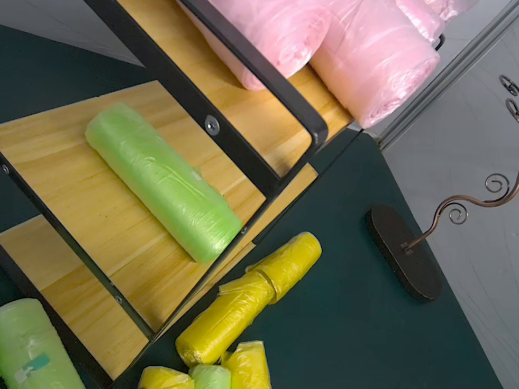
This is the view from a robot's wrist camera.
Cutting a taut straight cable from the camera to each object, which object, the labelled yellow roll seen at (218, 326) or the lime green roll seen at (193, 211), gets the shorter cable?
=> the lime green roll
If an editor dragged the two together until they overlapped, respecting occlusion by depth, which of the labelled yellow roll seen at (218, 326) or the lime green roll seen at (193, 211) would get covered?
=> the labelled yellow roll
